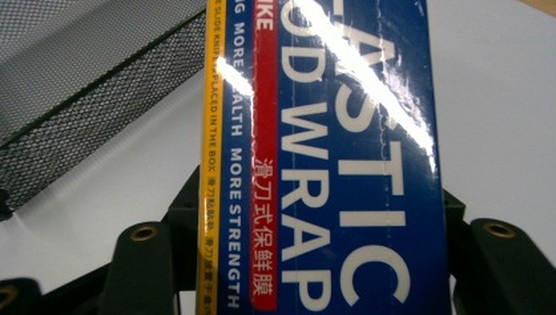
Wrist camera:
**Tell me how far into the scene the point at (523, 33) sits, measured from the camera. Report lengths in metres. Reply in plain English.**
The distance from the camera to the point at (523, 33) is 0.256 m.

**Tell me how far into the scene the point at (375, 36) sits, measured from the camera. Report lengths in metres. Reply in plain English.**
The distance from the camera to the point at (375, 36) is 0.075 m.

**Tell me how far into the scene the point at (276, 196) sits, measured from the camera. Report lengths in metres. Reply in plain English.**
The distance from the camera to the point at (276, 196) is 0.067 m.

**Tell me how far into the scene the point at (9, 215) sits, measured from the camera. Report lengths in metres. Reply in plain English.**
The distance from the camera to the point at (9, 215) is 0.195 m.

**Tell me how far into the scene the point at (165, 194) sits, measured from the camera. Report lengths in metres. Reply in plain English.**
The distance from the camera to the point at (165, 194) is 0.207 m.

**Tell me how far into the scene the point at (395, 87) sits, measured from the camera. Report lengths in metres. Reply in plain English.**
The distance from the camera to the point at (395, 87) is 0.073 m.

